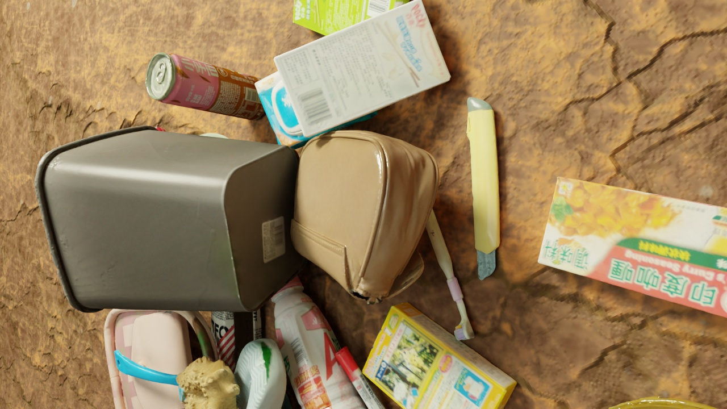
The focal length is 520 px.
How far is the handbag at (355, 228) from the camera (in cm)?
51.3
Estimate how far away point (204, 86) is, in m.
0.62
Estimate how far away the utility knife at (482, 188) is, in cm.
49.7
